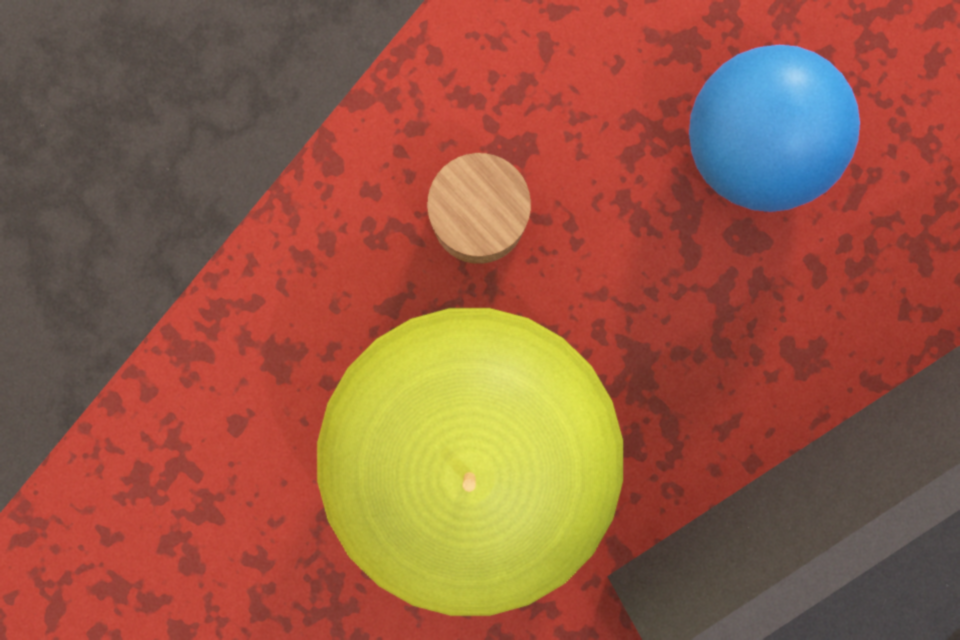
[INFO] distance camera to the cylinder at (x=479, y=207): 25.5 cm
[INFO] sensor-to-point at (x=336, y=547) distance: 27.9 cm
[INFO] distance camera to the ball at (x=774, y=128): 24.0 cm
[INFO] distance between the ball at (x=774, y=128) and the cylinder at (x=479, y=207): 7.5 cm
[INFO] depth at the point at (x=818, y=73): 24.2 cm
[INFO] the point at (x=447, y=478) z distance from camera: 21.0 cm
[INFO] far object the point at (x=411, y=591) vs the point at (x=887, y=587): the point at (x=887, y=587)
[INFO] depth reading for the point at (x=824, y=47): 28.2 cm
